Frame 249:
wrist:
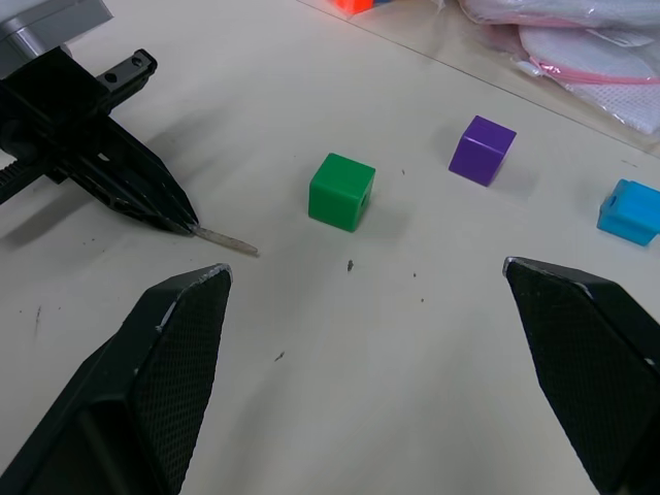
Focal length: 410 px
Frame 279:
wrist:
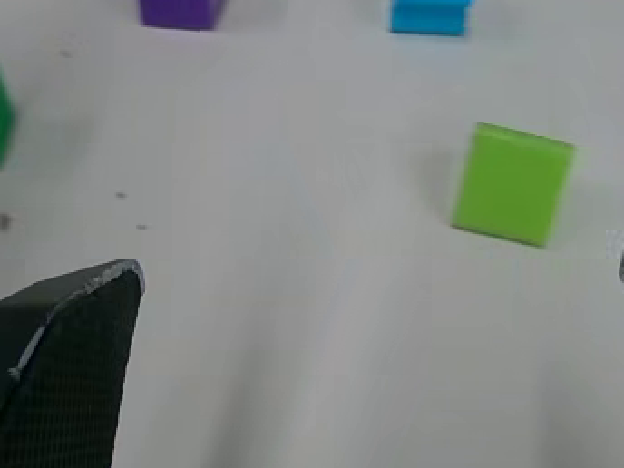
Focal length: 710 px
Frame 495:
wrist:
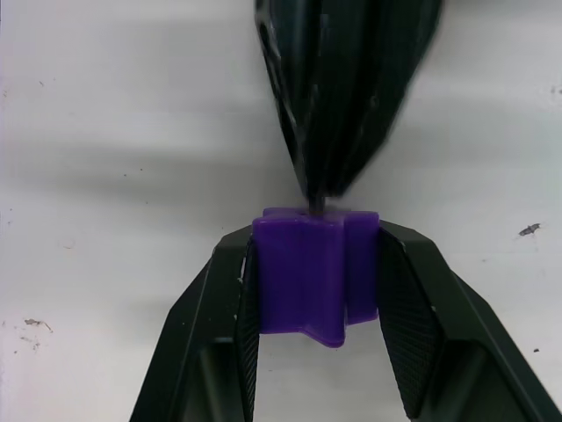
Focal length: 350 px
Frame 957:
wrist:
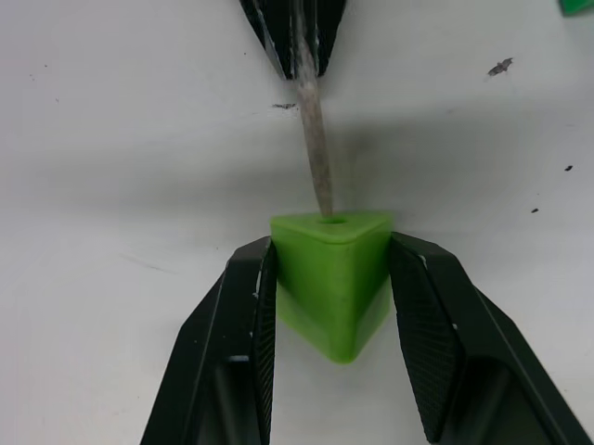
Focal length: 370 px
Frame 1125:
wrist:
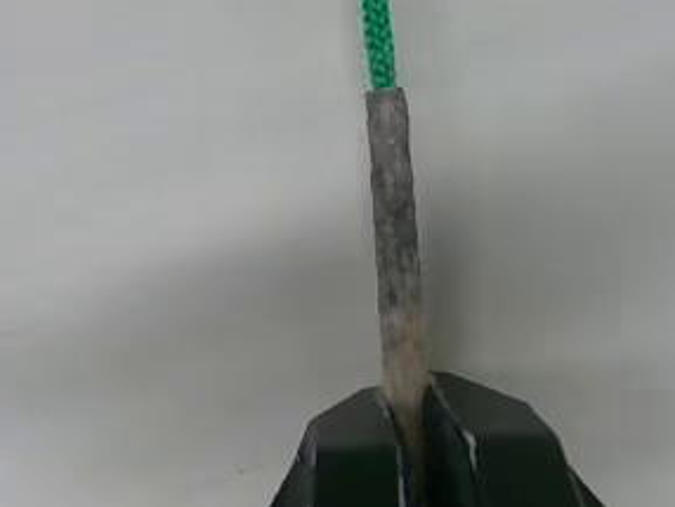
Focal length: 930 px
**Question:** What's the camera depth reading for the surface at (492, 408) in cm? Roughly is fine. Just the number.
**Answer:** 9

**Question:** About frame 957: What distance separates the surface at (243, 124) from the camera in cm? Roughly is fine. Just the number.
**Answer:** 10

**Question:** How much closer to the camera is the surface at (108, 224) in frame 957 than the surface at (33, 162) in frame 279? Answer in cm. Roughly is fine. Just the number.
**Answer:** 13

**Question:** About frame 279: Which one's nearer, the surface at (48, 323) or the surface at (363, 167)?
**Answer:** surface at (48, 323)

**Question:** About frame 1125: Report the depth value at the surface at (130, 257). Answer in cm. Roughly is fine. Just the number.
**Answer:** 10

